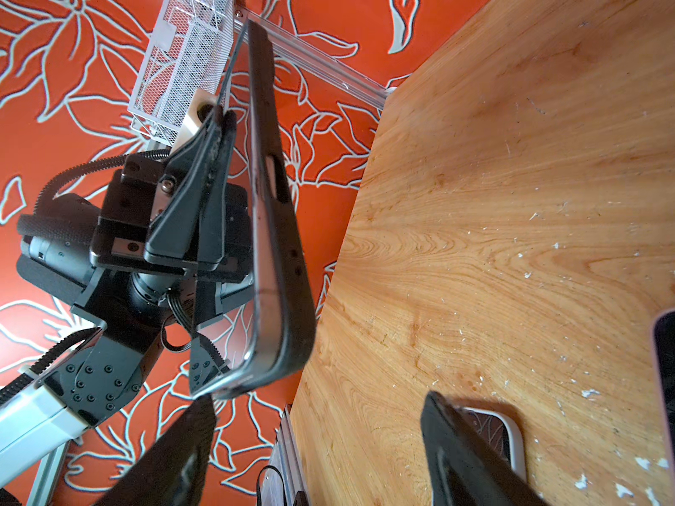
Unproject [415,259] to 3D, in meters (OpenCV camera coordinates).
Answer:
(0.099, 0.008, 0.371)

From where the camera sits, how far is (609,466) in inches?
6.37

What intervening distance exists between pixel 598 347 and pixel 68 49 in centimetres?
84.6

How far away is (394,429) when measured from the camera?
1.038 ft

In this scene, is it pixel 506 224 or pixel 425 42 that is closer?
pixel 506 224

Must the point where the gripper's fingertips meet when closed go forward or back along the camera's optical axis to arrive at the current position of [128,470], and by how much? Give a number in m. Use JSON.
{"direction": "back", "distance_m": 0.034}

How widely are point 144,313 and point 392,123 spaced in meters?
0.532

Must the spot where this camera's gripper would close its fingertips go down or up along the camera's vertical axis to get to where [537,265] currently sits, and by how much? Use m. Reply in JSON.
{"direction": "up", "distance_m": 0.039}

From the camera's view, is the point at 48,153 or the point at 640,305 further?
the point at 48,153

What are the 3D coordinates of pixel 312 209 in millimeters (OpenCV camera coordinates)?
(-61, -98, 671)

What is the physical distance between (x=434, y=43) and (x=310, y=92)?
0.278m

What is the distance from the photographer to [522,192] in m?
0.258

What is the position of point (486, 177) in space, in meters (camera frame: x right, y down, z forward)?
(0.152, -0.073, 0.301)

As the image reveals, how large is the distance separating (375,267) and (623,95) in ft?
1.046

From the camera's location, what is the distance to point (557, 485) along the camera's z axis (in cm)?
17.8

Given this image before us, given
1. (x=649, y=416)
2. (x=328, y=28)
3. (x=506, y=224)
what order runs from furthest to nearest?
(x=328, y=28), (x=506, y=224), (x=649, y=416)

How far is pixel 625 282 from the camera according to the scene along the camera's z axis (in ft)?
0.581

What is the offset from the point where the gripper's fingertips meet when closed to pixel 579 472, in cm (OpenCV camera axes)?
(14.2, 6.7, 7.6)

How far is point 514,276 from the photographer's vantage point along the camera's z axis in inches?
9.49

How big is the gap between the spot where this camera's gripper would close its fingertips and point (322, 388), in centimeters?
45.1

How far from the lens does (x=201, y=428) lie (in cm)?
8.4

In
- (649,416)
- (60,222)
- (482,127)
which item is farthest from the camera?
(482,127)

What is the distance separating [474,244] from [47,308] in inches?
28.78

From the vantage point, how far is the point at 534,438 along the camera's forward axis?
0.195m

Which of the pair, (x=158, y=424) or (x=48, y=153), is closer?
(x=48, y=153)

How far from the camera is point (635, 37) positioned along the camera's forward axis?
0.689 ft

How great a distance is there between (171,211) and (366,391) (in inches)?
13.12
